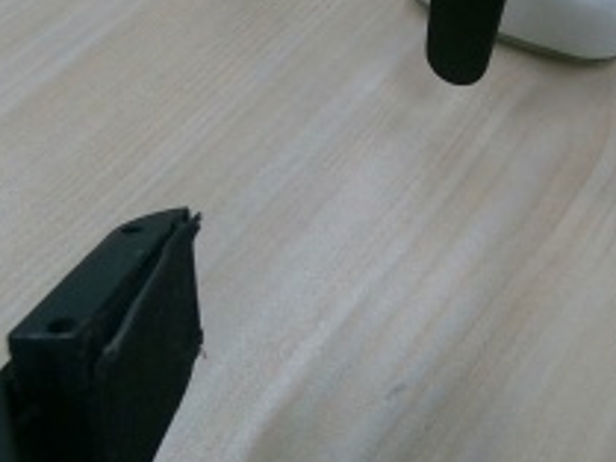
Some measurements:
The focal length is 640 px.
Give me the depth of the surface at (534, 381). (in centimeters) The depth is 13.4 centimeters.
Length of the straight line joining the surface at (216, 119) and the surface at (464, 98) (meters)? Roughly 0.069 meters.
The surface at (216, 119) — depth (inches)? Looks like 7.1 inches.
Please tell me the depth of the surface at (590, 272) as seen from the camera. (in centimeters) Approximately 14.5 centimeters.
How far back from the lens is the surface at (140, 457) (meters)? Depth: 0.079 meters.
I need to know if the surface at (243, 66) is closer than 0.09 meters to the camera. nope
